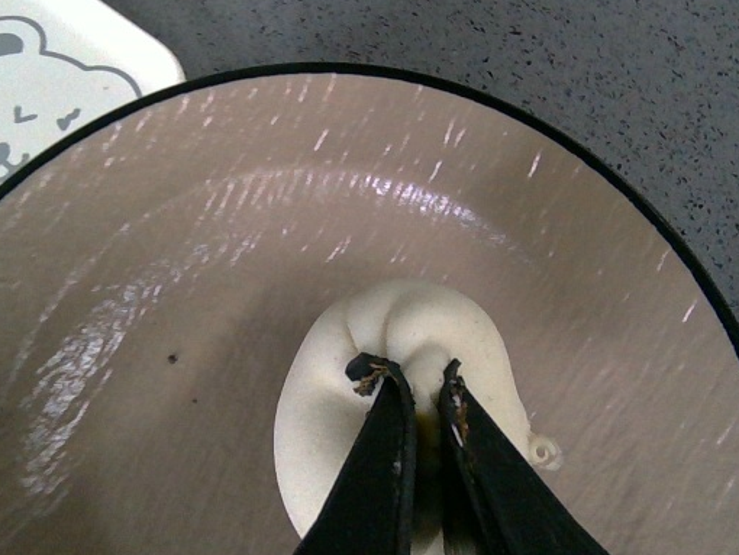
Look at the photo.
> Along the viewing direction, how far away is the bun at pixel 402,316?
103 mm
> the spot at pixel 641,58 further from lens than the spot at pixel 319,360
yes
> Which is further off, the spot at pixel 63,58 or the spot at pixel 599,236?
the spot at pixel 63,58
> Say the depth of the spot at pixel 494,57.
240 mm
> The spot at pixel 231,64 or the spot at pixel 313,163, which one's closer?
the spot at pixel 313,163
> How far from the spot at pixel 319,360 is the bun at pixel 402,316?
18 mm
